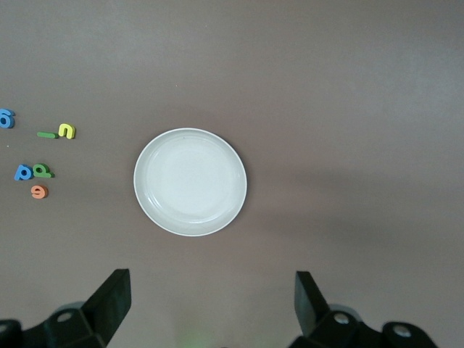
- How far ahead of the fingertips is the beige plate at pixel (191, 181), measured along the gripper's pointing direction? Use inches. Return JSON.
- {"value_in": 13.9}
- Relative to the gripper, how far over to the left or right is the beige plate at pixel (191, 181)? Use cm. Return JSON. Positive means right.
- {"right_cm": -6.4}
